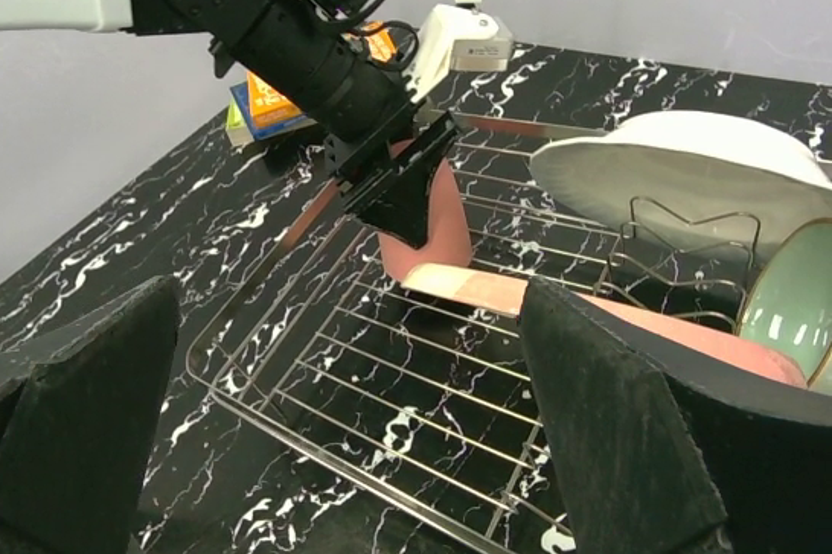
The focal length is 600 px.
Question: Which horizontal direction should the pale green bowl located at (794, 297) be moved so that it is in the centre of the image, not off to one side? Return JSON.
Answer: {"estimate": "left"}

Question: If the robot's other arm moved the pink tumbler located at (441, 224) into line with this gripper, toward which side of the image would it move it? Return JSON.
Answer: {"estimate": "left"}

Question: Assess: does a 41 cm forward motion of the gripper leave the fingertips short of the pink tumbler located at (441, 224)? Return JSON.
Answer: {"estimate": false}

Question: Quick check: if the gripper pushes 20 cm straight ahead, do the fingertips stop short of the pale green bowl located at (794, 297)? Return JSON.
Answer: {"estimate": false}

